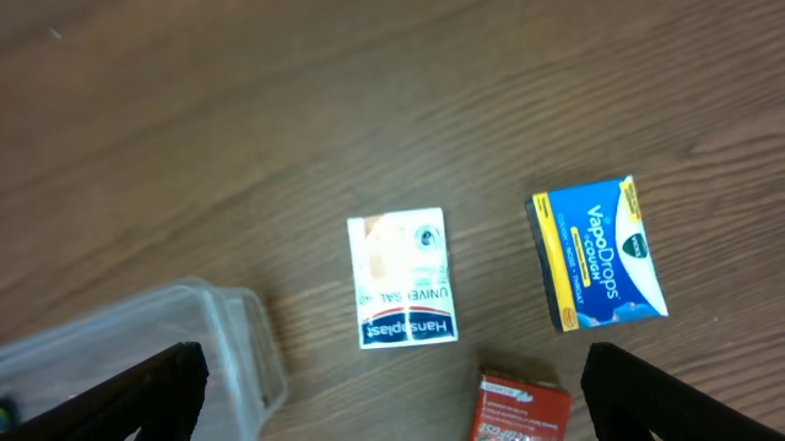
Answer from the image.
Operator: What lateral and vertical jog brings the TCP onto the line toward the red box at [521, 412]?
A) 102 mm to the left; 192 mm up
B) 102 mm to the right; 192 mm down
C) 102 mm to the right; 192 mm up
D) 102 mm to the left; 192 mm down
Robot: B
Operator: how far is the red box in front of gripper along the direction its pointing
A) 294 mm
B) 145 mm
C) 207 mm
Robot: B
